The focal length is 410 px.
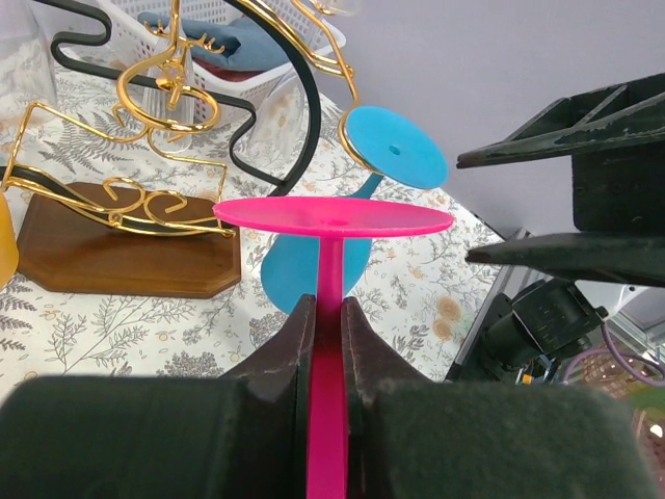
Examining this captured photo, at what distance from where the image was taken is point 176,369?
1.247 feet

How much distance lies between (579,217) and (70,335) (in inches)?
15.91

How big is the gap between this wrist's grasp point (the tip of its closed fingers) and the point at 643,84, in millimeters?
147

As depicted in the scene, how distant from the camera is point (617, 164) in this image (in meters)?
0.169

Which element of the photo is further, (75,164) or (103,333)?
(75,164)

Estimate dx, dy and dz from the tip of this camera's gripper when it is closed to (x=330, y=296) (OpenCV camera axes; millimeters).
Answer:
(3, -5, -18)

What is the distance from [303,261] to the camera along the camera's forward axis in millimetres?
315

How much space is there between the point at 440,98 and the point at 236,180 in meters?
0.414

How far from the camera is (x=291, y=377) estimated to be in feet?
0.245

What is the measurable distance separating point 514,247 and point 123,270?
38.2cm

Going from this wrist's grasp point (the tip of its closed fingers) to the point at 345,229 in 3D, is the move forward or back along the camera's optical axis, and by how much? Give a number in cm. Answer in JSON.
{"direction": "back", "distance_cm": 4.3}

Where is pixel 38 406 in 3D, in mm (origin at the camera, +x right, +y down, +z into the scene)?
(-24, 12, 33)

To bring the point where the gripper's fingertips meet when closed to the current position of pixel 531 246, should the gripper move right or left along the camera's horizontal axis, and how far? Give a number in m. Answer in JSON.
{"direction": "right", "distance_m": 0.070}

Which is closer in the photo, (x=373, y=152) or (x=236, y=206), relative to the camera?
(x=236, y=206)

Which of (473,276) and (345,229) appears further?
(473,276)

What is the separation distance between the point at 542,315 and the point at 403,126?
0.976ft

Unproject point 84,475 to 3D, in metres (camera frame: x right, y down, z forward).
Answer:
(-0.019, 0.016, 0.030)

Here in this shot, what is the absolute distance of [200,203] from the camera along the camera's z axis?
19.40 inches

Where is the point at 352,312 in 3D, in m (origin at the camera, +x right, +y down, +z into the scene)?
(0.005, 0.017, 0.123)

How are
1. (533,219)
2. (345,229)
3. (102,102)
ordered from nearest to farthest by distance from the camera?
(345,229), (102,102), (533,219)

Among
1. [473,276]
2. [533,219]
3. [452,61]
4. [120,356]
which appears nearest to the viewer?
[120,356]

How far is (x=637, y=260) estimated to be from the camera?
130 mm

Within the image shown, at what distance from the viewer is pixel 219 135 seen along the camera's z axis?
0.596 m

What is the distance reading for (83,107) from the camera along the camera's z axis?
526mm

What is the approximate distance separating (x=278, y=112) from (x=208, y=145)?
0.414ft

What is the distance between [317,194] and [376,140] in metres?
0.352

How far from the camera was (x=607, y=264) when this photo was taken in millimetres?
132
